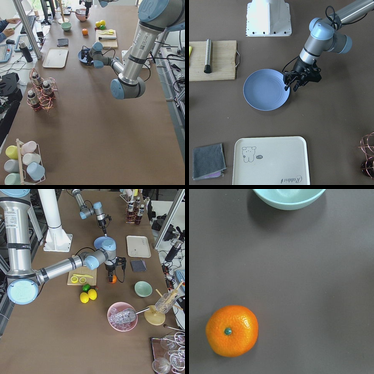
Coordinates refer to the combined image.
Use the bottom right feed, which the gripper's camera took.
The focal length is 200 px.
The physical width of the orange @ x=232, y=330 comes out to 71 millimeters.
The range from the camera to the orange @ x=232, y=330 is 258 millimeters.
